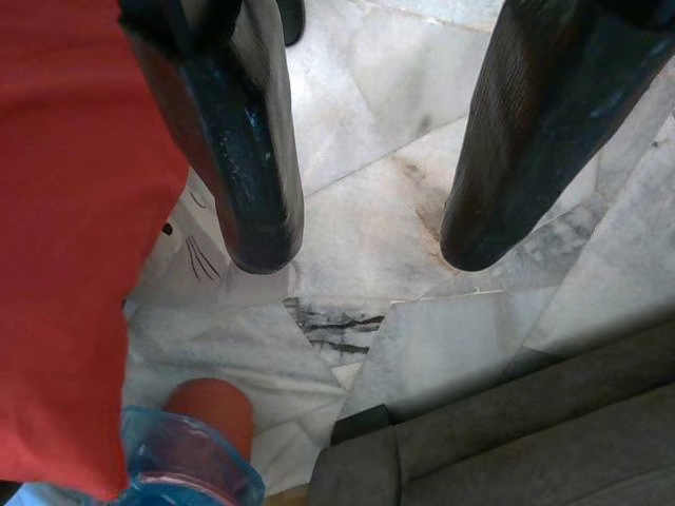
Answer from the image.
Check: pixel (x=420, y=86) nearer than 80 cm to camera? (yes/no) yes
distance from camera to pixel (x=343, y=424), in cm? 91.7 cm
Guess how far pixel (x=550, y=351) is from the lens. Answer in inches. 33.9 in
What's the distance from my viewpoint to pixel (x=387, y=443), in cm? 79.3 cm
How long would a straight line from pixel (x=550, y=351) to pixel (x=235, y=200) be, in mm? 938 mm
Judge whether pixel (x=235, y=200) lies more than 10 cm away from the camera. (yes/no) no
